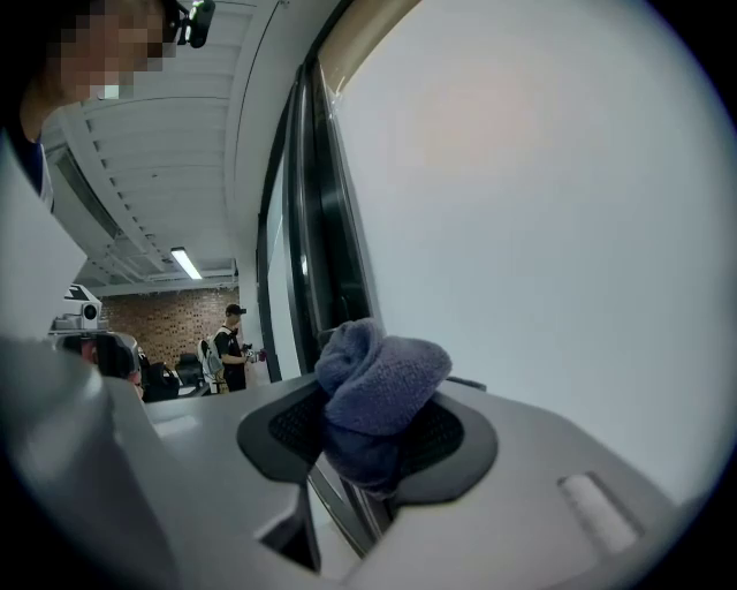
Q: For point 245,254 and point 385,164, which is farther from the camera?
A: It's point 245,254.
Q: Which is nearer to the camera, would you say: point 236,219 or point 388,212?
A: Should be point 388,212.
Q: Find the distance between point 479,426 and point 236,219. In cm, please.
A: They're about 258.0 cm apart.
